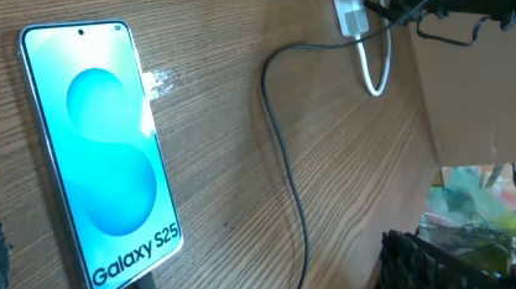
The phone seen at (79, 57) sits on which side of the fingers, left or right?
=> Left.
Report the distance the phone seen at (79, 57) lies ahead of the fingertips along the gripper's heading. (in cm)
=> About 13.5 cm.
